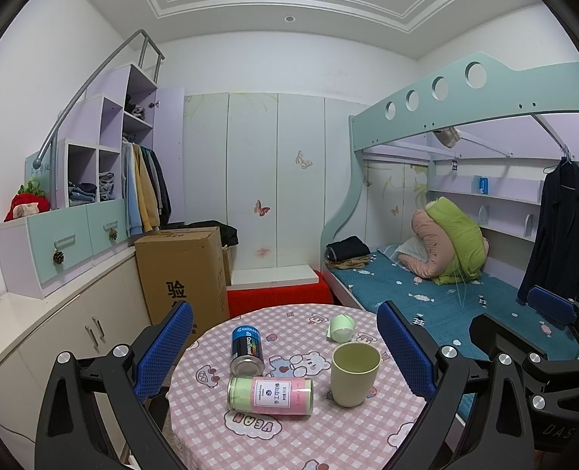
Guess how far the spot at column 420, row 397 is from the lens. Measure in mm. It's about 295 millimeters away.
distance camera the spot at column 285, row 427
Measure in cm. 27.5 centimeters or so.
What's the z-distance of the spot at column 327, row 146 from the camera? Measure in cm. 182.8 centimeters, roughly.
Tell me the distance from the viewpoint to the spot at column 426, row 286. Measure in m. Depth: 1.348 meters.
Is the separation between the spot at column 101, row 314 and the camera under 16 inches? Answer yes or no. no
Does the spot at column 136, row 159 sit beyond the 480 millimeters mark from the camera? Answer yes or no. yes
